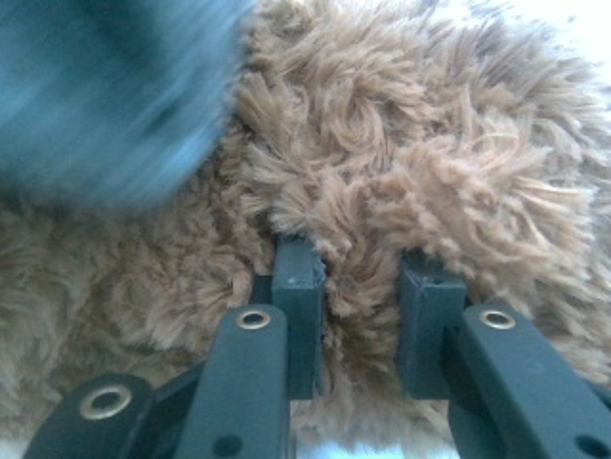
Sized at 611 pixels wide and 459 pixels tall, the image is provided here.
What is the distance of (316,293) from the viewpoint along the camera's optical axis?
0.078 meters

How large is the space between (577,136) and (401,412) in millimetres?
74

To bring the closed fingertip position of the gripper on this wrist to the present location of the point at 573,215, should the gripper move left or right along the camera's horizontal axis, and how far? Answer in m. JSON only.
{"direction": "right", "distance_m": 0.045}

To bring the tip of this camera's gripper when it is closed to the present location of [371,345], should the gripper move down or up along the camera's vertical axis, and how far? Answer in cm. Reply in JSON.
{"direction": "down", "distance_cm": 1.9}

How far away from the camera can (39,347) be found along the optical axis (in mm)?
95

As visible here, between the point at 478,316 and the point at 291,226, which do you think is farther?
the point at 291,226

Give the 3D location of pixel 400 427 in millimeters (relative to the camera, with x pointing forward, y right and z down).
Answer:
(92, 21, 44)

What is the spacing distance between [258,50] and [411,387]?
0.264 feet

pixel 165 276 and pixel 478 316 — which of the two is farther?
pixel 165 276

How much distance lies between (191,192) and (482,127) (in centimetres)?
6.9

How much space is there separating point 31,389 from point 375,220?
0.087 metres

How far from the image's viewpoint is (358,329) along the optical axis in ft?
0.295

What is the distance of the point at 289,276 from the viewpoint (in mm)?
81

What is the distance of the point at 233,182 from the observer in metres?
0.099

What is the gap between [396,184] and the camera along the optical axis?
8.7cm

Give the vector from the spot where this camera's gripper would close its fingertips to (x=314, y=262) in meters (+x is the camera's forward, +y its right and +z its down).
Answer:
(-0.026, -0.009, 0.000)

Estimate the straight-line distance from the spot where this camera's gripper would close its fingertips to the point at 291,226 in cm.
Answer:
2.5

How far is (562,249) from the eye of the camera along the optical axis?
84 millimetres

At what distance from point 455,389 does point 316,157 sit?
2.16 inches

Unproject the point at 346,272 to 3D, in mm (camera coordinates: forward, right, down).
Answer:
(90, 9, 9)

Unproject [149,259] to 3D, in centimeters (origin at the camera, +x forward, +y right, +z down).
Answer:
(9.9, -3.7, 0.7)

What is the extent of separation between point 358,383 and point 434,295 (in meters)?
0.030

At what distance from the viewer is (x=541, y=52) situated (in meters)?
0.094

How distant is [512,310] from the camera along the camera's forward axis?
0.074 metres
